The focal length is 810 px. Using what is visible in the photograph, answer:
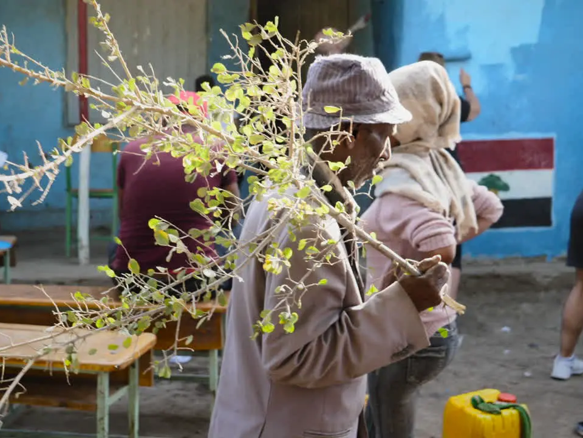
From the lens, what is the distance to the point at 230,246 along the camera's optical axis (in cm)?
148

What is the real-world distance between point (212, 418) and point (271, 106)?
3.14 ft

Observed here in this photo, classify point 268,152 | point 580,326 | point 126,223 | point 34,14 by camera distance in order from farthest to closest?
1. point 34,14
2. point 580,326
3. point 126,223
4. point 268,152

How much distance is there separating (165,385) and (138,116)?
410cm

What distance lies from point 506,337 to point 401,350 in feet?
15.3

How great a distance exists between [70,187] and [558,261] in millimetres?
4346

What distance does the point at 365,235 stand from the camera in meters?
1.56

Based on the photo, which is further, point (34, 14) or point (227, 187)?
point (34, 14)

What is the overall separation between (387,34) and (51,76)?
6.09 meters

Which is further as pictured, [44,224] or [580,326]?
[44,224]

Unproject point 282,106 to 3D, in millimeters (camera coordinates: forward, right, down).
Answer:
(1473, -16, -206)

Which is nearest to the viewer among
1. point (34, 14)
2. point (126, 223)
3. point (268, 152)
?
point (268, 152)

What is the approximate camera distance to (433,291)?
1.81 meters

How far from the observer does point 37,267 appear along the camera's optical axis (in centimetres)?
662

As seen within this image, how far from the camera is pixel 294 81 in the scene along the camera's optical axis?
148 cm

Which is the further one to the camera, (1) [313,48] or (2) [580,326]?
(2) [580,326]

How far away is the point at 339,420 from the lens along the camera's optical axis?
1944 millimetres

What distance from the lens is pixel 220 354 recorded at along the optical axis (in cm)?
546

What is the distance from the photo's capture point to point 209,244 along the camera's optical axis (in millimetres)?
1556

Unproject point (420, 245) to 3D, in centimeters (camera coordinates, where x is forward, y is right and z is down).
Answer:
(247, 39, 8)

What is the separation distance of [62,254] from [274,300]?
19.2 feet

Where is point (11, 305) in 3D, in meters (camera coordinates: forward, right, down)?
(4.27, -1.50, 0.46)

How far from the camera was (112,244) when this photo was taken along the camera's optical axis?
5.00 m
